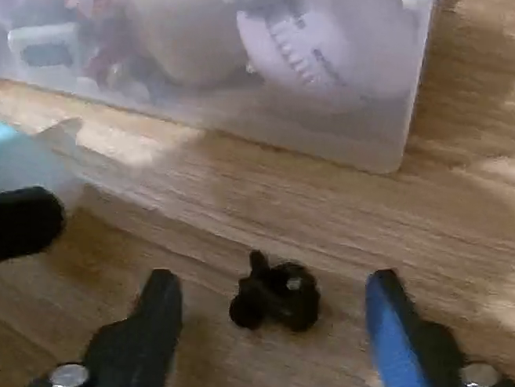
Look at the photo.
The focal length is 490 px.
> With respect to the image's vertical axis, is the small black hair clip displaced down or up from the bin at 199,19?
down
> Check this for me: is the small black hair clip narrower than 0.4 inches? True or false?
false
